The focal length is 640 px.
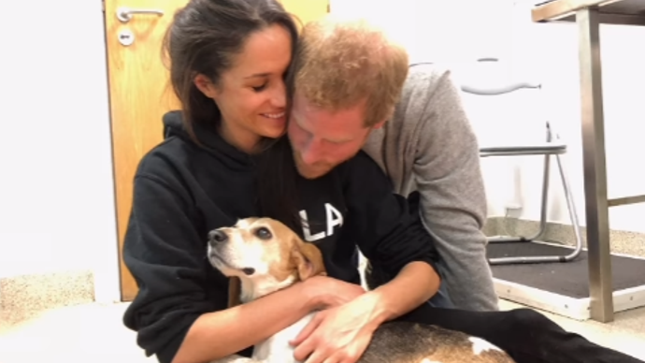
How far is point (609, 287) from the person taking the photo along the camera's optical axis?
2.12m

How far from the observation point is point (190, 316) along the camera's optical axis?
1.12 metres

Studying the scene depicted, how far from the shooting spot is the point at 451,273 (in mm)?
1334

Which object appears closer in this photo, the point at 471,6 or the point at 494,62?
the point at 471,6

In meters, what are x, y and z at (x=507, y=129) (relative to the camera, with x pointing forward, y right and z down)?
(3.35, 0.97, -0.27)

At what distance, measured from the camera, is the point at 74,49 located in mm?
2659

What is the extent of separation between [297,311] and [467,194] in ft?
1.40

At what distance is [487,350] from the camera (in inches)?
45.6

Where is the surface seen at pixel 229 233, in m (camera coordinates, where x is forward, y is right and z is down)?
(1.20, -0.17, 0.10)

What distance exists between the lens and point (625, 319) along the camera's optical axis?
6.73 feet

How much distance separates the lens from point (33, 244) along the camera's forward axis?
261cm

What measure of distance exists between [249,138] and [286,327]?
363 millimetres

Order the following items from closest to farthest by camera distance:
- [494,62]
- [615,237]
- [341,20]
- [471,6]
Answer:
[341,20], [615,237], [471,6], [494,62]

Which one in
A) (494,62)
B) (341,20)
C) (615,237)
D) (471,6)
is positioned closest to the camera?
(341,20)

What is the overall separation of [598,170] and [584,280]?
2.37 ft

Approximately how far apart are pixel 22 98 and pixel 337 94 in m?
2.00

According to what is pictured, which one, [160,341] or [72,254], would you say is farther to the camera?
[72,254]

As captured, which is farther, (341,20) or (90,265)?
(90,265)

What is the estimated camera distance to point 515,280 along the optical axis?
257cm

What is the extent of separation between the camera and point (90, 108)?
2691 mm

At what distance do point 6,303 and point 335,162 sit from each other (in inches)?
76.3

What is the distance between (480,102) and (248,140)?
2.33 m

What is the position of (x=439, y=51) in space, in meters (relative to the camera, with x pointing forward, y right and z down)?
(3.12, 0.57, -0.63)
